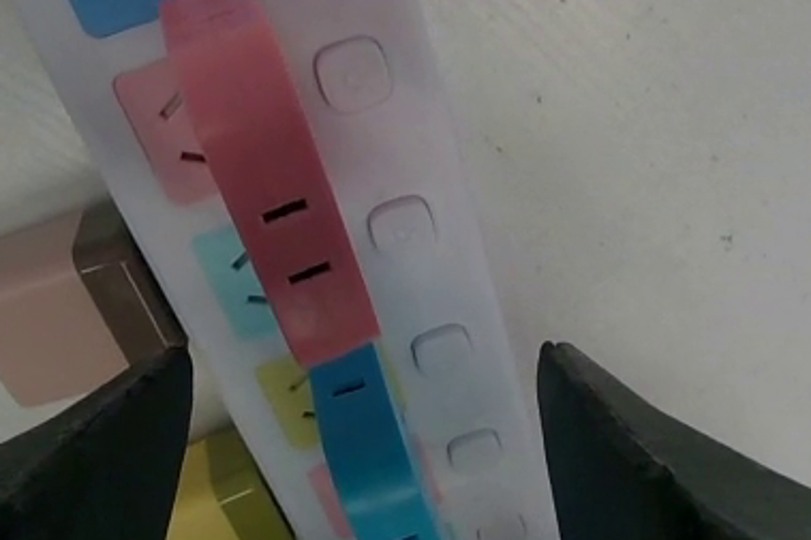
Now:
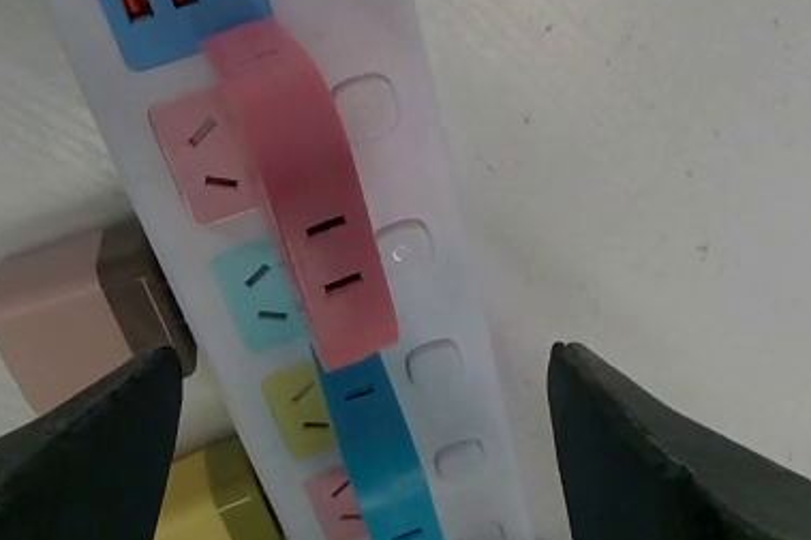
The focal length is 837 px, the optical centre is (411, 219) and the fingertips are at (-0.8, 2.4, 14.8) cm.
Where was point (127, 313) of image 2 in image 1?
[108, 300]
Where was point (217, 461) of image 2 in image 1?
[217, 452]
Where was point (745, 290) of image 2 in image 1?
[773, 282]
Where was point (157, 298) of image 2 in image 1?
[139, 284]
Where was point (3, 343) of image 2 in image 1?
out of view
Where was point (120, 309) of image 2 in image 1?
[101, 295]
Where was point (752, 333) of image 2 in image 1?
[779, 327]
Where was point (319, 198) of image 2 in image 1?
[275, 180]
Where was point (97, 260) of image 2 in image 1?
[74, 243]
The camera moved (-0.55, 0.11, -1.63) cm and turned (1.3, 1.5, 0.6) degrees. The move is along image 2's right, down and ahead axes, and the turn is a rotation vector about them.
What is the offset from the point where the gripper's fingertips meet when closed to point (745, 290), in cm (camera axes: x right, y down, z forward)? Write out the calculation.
Same point in image 1: (773, 282)
Lens distortion: small
Corrected for the turn = (773, 282) rotated by (-1.3, -1.5, -0.6) degrees = (749, 297)
Disparity in y = 297 - 290 = 7 px, too small to triangulate
Depth ≈ 30.6 cm
Right of the camera = (x - centre x) × depth / focal length = (745 - 411) × 30.6 / 837 = 12.2 cm
Down from the camera = (y - centre y) × depth / focal length = (290 - 219) × 30.6 / 837 = 2.6 cm
Offset = (right, down, depth) - fingertips = (12.2, 2.6, 30.6) - (-0.8, 2.4, 14.8) = (13.0, 0.2, 15.8) cm
If I closed now, would that point be between the fingertips? no
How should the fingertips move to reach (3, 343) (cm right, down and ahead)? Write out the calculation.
Same point in image 1: out of view, so can't triangulate
Depth ≈ 20.6 cm
Right of the camera ≈ -10.2 cm
Down from the camera ≈ 3.1 cm
Offset = (right, down, depth) - fingertips = (-10.2, 3.1, 20.6) - (-0.8, 2.4, 14.8) = (-9.4, 0.7, 5.8) cm
If I closed now, would that point be between the fingertips? no
